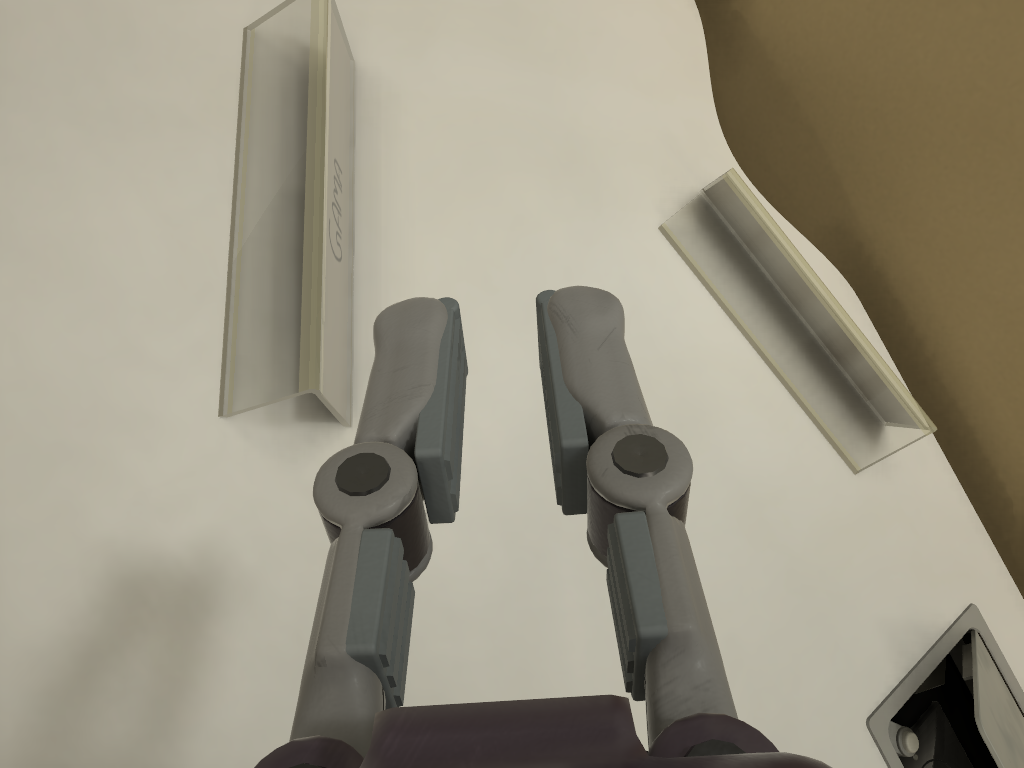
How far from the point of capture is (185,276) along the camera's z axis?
13.11 inches

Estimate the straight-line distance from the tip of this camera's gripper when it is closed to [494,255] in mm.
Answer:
301

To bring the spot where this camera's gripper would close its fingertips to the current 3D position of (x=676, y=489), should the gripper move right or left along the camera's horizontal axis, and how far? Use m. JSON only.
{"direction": "right", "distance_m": 0.021}

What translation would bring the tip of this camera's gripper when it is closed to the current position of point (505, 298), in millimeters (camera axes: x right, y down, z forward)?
(-2, -43, 288)

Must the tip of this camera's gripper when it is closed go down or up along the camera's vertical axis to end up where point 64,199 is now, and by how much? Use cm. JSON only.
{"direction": "up", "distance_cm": 7.4}

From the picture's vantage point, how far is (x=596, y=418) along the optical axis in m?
0.101

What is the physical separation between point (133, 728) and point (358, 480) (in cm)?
24.1

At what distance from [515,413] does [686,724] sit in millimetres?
319

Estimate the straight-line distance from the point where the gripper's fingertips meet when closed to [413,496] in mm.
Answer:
31

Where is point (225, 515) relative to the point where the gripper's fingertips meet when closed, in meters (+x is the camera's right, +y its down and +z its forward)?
(-0.113, 0.054, 0.191)

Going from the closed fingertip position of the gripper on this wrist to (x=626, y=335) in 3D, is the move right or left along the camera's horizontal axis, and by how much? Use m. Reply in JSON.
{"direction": "right", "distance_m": 0.066}

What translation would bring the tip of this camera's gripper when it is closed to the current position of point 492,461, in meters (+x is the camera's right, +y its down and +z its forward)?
(-0.008, 0.038, 0.254)

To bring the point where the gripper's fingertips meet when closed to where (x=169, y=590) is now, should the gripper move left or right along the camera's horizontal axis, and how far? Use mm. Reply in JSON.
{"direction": "left", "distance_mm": 127}

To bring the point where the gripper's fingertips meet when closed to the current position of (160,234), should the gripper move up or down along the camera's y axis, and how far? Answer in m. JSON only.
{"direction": "up", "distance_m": 0.063}

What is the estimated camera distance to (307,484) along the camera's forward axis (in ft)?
1.082

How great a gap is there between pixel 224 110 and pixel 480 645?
27.2cm

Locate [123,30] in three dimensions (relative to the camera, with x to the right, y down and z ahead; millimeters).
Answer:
(-176, -161, 354)

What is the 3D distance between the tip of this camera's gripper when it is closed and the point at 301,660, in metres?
0.232

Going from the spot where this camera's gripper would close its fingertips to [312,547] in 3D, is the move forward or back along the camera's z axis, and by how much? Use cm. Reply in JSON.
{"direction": "forward", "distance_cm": 20.3}

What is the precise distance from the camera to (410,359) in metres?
0.111
